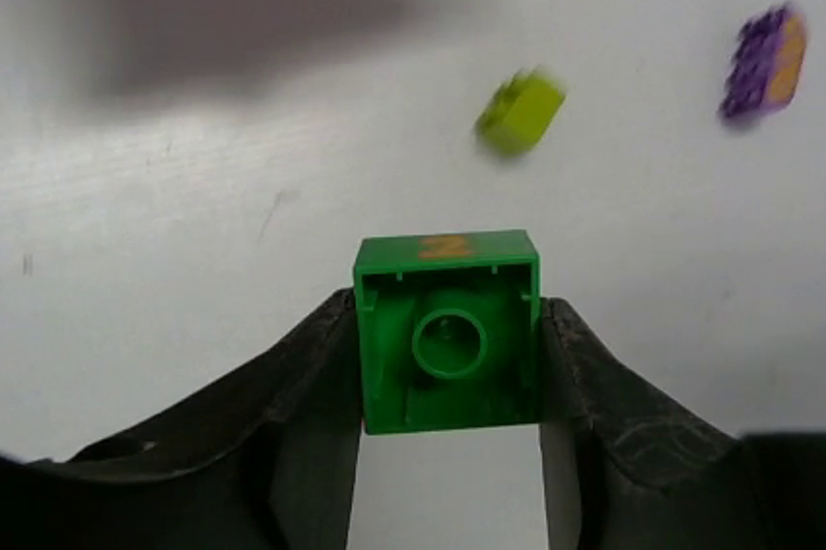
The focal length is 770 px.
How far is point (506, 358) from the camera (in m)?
0.139
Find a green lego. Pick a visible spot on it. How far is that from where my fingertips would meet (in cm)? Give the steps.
Where the fingertips would meet: at (453, 313), depth ~ 14.9 cm
Green lego: at (519, 113), depth ~ 34.8 cm
Forward = object depth - fingertip depth = 34.8 - 14.9 = 19.9 cm
Right of the fingertips ~ 2.3 cm
Down from the fingertips ~ -6.8 cm
Straight-line distance = sqrt(forward**2 + right**2 + down**2) = sqrt(19.9**2 + 2.3**2 + (-6.8)**2) = 21.2 cm
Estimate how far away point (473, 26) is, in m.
0.379
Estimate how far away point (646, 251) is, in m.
0.402
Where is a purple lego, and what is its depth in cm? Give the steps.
Position in the image: (770, 53)
Edge pixels: (733, 56), (799, 73)
Span in pixels = sqrt((799 - 733)**2 + (73 - 56)**2) = 68 px
Actual span ~ 3.8 cm
Distance = focal length * actual span / span in pixels = 770 * 3.8 / 68 = 43.0 cm
